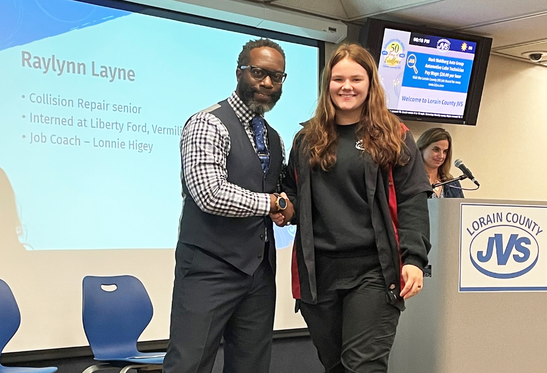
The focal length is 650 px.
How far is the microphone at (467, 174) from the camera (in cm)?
309.4
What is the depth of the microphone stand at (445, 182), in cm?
307.3
